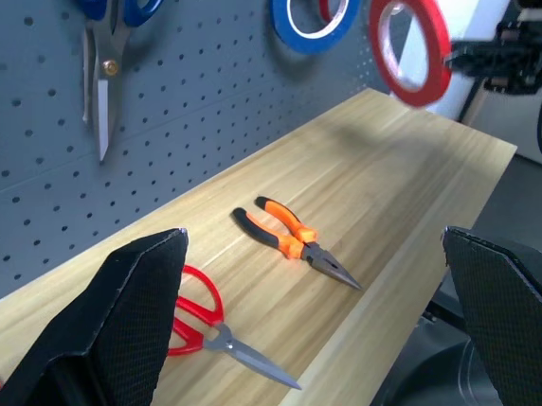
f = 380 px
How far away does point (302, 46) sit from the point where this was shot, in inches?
16.5 inches
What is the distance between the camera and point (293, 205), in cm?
44.1 centimetres
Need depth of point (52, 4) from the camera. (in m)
0.243 metres
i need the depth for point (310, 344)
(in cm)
30.6 centimetres
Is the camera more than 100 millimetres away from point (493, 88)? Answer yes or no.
yes
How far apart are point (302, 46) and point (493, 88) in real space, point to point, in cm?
20.2 centimetres
